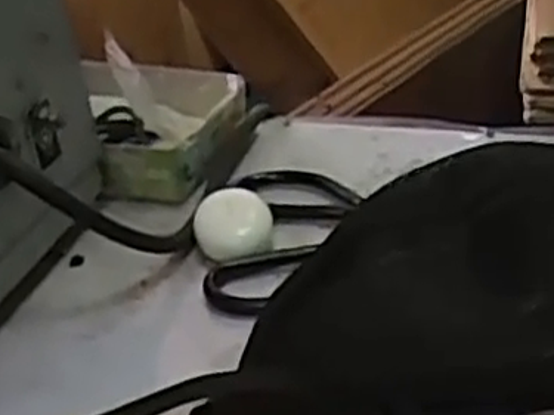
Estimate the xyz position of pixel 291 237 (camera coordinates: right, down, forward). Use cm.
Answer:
(0.9, 1.8, 61.7)

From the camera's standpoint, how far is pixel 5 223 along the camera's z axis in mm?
572

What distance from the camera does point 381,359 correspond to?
0.46 metres

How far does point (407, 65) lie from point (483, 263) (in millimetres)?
660

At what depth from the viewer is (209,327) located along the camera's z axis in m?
0.55

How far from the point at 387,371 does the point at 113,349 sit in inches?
6.56

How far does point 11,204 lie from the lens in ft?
1.86

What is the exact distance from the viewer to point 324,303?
1.558 ft

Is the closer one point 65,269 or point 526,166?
point 526,166

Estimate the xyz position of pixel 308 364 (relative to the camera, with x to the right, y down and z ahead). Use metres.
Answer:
(0.015, 0.073, 0.460)

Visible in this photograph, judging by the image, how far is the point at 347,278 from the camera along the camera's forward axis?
47.7cm

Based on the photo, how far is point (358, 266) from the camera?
0.48m

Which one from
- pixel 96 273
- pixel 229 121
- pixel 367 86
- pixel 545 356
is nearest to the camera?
pixel 545 356

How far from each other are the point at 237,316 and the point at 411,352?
12.9 cm

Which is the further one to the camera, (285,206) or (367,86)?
(367,86)

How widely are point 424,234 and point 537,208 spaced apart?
0.185 ft

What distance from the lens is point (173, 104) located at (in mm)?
741

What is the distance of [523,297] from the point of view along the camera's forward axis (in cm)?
45.6

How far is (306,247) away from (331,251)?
10.4 centimetres

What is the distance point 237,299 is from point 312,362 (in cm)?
11.0

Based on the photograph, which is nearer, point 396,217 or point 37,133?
point 396,217

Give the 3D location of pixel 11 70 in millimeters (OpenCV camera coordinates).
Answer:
(-147, -76, 570)

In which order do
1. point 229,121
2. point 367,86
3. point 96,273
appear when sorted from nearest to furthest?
point 96,273 < point 229,121 < point 367,86
